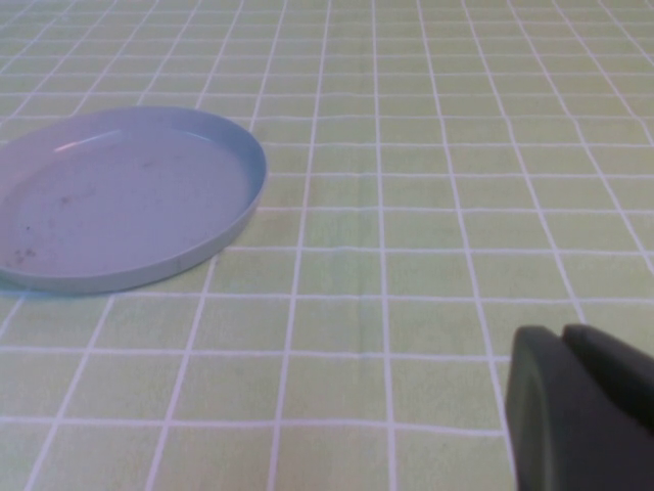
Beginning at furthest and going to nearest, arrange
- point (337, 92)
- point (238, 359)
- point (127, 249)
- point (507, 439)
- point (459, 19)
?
point (459, 19), point (337, 92), point (127, 249), point (238, 359), point (507, 439)

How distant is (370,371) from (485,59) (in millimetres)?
394

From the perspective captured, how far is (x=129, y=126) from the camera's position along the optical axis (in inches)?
18.87

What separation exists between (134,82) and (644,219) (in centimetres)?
43.1

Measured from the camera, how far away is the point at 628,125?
0.48 m

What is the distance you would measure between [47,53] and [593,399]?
26.04 inches

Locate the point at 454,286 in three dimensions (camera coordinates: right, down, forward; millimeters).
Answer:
(72, 16, 346)

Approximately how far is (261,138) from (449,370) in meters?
0.26

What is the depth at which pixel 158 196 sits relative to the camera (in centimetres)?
41.6

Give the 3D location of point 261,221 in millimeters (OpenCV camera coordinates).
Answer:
(-41, -24, 398)

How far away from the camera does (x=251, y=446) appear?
0.27 metres

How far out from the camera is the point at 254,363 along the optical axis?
1.006ft

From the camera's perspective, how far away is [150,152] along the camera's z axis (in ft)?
1.50

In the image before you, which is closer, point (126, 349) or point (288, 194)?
point (126, 349)

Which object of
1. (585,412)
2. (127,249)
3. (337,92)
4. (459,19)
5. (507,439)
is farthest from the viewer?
(459,19)

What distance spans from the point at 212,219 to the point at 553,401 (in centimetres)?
33.0

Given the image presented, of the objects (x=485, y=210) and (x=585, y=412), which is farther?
(x=485, y=210)

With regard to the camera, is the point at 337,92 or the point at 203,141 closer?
the point at 203,141

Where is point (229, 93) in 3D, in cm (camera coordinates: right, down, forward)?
(-8.3, -14.4, 54.2)

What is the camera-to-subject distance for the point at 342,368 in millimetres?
303

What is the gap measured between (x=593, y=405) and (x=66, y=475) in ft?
0.79

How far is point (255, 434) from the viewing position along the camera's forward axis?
10.85 inches

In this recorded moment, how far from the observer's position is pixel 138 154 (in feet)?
1.50
